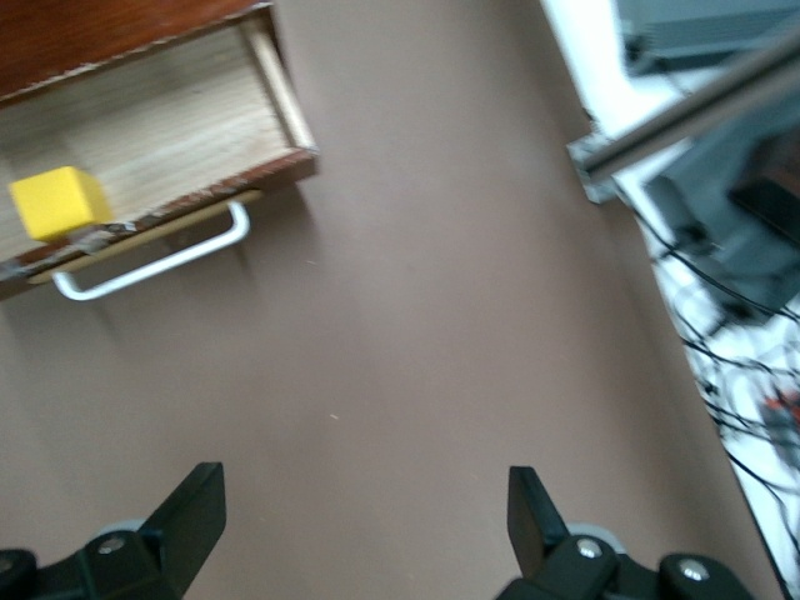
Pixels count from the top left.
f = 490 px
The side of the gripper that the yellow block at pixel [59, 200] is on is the left.
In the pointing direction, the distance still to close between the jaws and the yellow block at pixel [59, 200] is 248 millimetres.
